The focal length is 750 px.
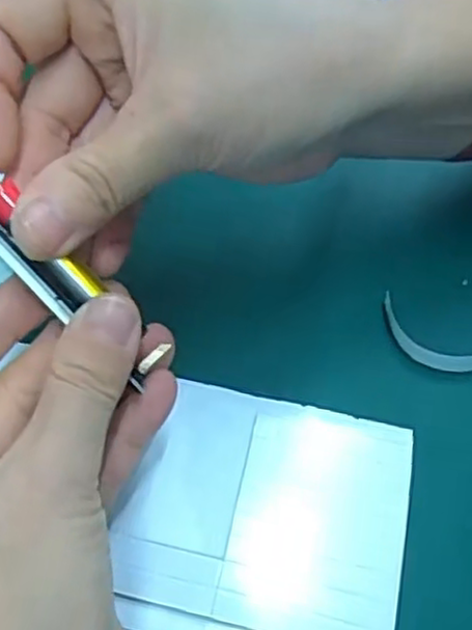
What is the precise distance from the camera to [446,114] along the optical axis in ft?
0.745

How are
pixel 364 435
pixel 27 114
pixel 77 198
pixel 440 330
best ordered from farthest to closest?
pixel 440 330 → pixel 364 435 → pixel 27 114 → pixel 77 198

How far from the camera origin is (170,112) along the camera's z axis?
7.29 inches

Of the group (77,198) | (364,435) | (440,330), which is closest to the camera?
(77,198)

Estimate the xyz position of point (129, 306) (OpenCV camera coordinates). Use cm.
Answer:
(-2.7, -0.2, 18.6)

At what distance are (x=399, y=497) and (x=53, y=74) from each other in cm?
15.8

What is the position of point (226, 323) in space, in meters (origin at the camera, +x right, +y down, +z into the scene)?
(-0.004, 0.003, 0.262)

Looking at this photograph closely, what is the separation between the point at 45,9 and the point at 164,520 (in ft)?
0.476

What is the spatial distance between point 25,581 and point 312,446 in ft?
0.362

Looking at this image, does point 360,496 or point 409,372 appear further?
point 409,372

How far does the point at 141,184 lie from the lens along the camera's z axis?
190 mm

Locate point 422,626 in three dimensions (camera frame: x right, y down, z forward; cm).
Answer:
(5.2, 8.7, 21.0)

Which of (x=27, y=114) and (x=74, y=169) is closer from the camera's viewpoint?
(x=74, y=169)

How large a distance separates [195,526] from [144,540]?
16 mm

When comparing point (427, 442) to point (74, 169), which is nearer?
point (74, 169)

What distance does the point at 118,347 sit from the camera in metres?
0.184

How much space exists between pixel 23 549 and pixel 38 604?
0.011 meters

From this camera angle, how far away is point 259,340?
26.0 centimetres

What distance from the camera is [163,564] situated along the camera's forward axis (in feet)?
0.698

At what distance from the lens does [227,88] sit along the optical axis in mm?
185

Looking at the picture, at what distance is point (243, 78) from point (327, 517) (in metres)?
0.126

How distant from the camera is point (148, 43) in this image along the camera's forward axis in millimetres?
193

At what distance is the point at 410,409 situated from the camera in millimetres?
246
